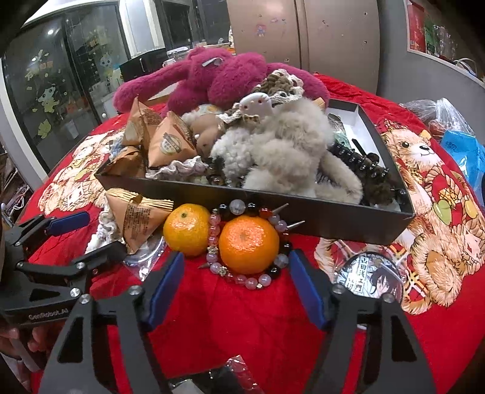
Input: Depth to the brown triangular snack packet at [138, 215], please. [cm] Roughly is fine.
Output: About 13 cm.
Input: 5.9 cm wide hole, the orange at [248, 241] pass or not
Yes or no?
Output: yes
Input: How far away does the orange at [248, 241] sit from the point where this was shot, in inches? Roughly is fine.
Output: Close to 4 in.
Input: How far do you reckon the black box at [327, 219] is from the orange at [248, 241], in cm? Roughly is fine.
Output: Straight line: 5 cm.
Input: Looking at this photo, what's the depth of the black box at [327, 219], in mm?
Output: About 112 mm from the camera.
